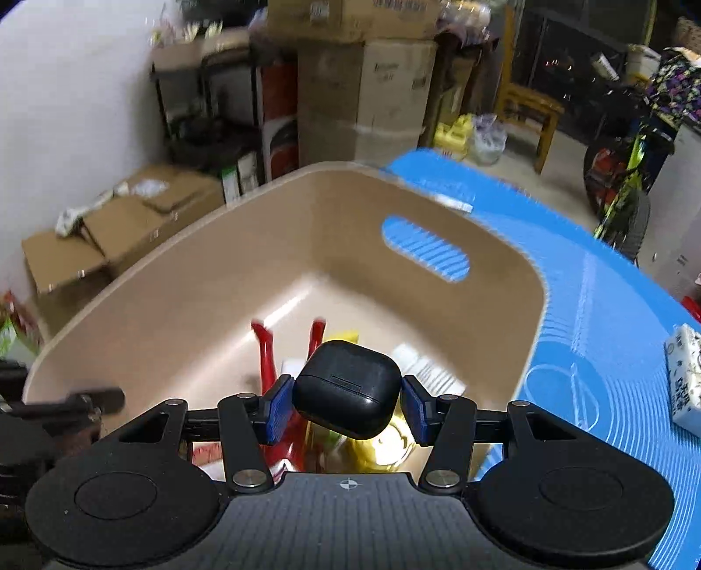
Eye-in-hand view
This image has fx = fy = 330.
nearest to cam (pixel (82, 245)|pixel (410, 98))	pixel (82, 245)
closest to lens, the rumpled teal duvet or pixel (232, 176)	no rumpled teal duvet in this image
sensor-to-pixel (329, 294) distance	31.7 cm
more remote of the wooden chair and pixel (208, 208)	the wooden chair
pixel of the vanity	vanity not visible
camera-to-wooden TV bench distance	not in frame
